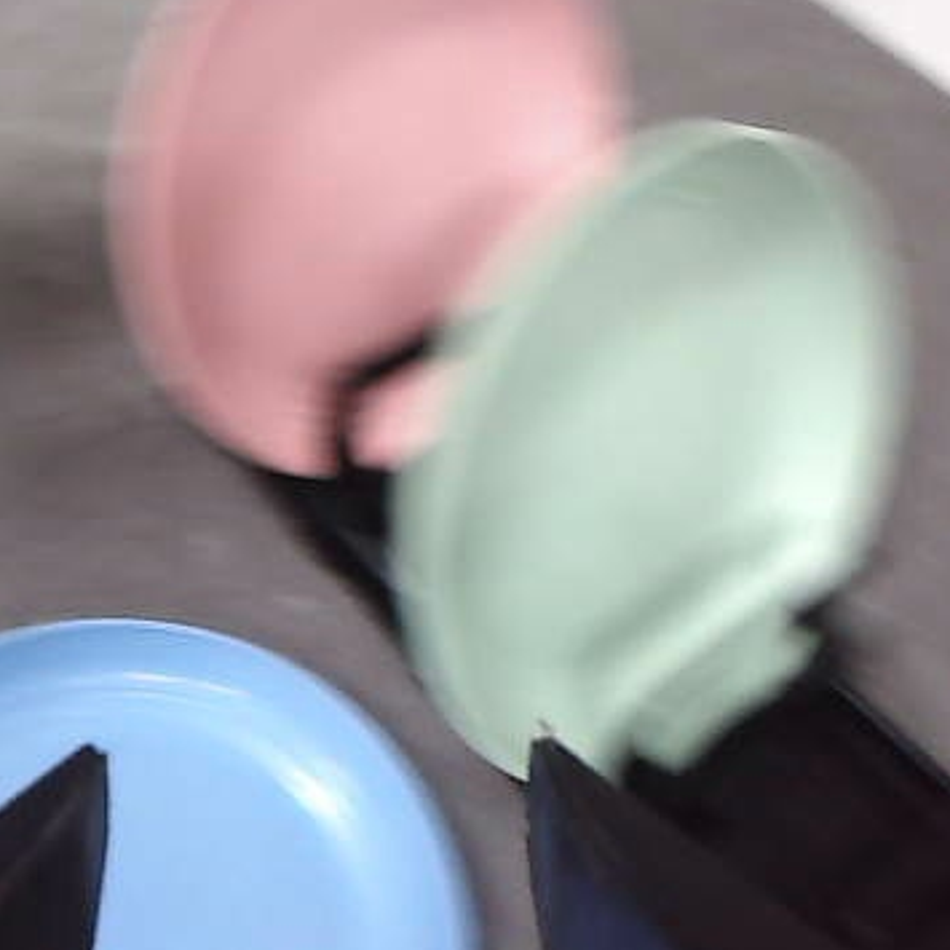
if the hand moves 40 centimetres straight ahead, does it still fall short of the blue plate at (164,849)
no

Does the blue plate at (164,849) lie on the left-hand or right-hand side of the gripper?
left

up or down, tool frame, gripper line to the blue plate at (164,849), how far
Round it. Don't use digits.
sixteen centimetres down

